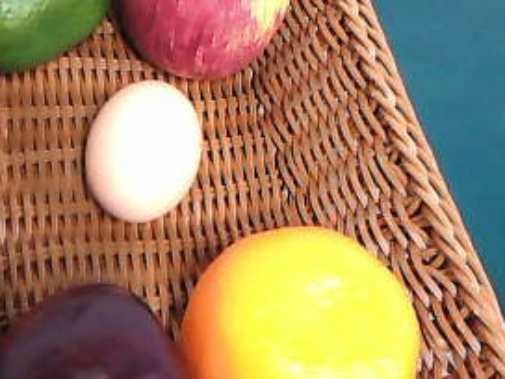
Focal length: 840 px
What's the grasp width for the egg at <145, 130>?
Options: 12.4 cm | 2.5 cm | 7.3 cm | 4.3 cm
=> 4.3 cm
